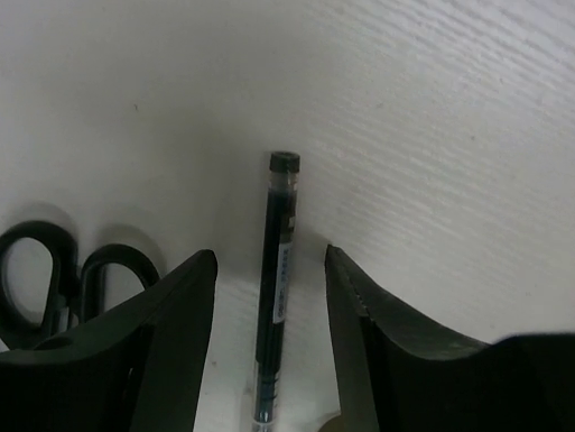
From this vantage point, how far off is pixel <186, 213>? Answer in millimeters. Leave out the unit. 147
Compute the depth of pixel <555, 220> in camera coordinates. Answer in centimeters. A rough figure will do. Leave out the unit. 14
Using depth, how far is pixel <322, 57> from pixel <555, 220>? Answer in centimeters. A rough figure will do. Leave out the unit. 9
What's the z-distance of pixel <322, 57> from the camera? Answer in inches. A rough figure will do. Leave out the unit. 5
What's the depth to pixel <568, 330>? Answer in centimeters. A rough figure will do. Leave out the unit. 16
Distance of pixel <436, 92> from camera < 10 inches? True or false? True
